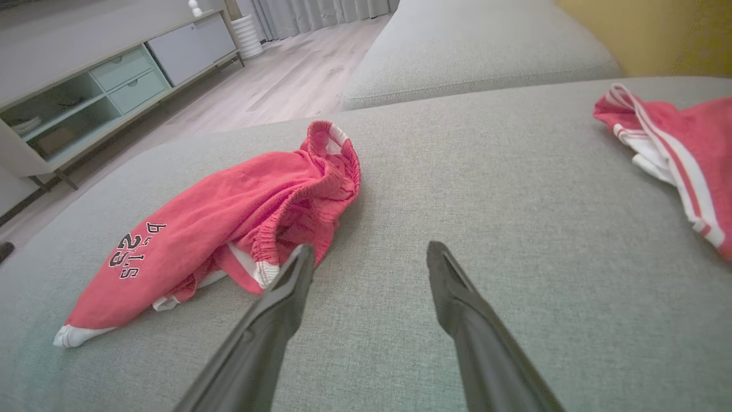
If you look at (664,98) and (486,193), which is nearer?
(486,193)

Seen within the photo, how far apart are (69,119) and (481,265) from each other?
2366mm

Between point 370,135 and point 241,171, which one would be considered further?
point 370,135

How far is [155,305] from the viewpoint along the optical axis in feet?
0.782

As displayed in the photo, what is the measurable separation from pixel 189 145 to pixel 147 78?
2023mm

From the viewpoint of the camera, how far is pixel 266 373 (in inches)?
2.57

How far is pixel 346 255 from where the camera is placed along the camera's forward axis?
0.230m

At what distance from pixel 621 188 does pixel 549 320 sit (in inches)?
5.20

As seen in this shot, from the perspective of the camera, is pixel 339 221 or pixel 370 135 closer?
pixel 339 221

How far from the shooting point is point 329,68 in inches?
79.65

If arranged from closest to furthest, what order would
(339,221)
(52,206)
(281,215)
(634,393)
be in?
(634,393) → (281,215) → (339,221) → (52,206)

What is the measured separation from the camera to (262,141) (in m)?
0.424

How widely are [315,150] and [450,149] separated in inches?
5.47

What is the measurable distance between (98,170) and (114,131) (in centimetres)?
27.0

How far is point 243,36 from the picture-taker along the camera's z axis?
2.837 meters

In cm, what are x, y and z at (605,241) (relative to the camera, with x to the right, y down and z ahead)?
(16.4, 0.9, 18.8)

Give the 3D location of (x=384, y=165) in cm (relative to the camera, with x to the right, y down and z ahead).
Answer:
(1.9, -6.6, 29.6)

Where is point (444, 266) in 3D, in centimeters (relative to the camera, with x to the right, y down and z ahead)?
(2.6, 1.3, 9.3)

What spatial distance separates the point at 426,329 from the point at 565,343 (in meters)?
0.079

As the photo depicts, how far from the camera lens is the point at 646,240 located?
0.182 metres

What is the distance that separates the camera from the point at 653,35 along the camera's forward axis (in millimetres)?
429

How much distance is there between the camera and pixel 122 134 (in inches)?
76.77

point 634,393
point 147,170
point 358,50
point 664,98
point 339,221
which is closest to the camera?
point 634,393
